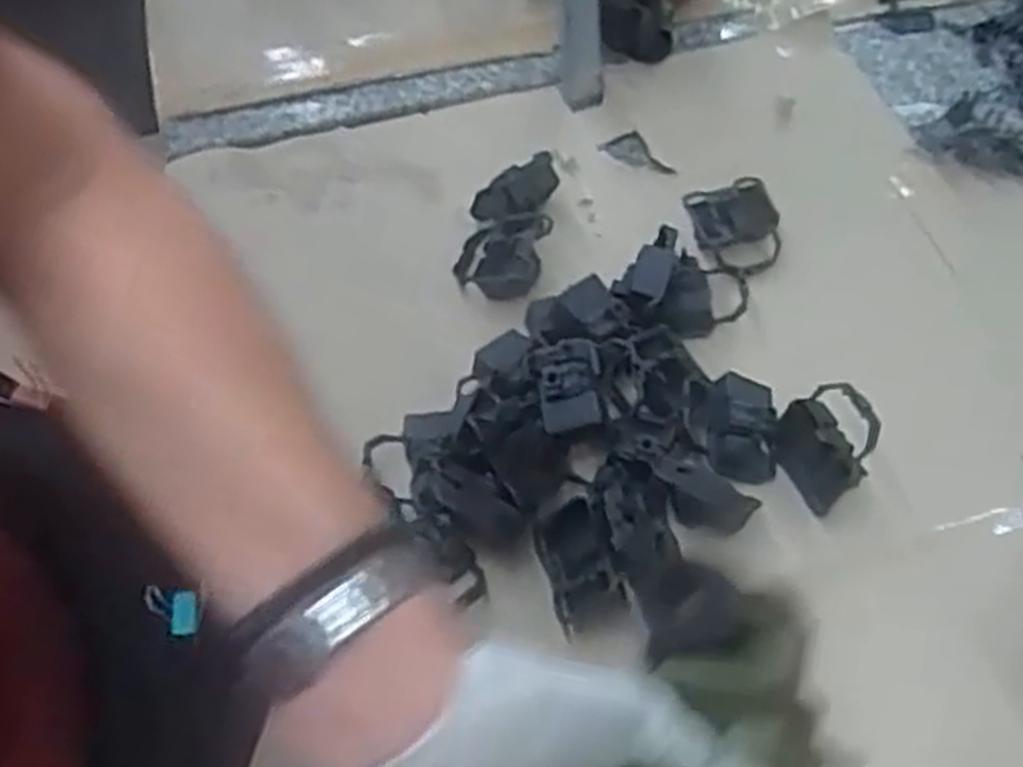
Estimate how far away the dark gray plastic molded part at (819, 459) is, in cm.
64.3
